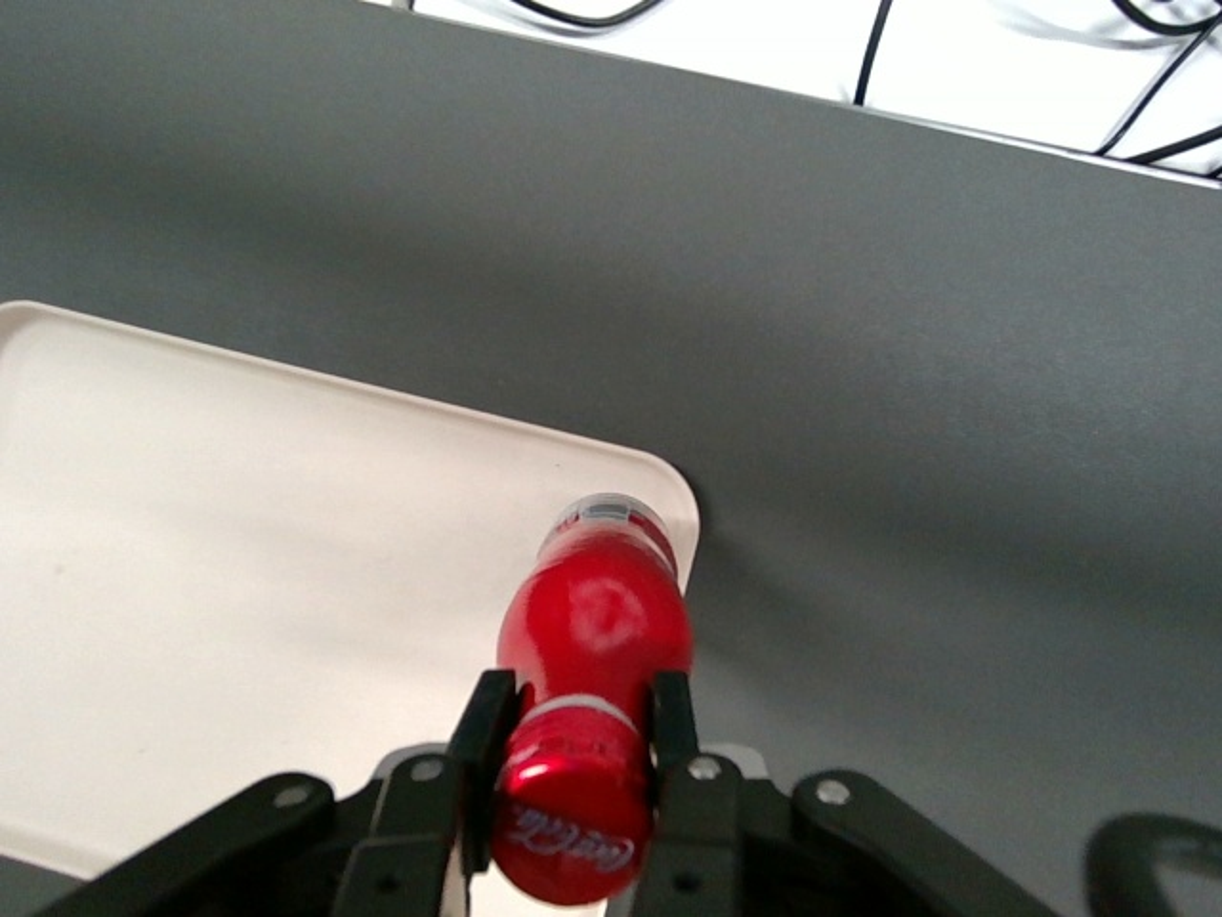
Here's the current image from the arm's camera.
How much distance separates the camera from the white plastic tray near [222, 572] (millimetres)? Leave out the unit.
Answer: 355
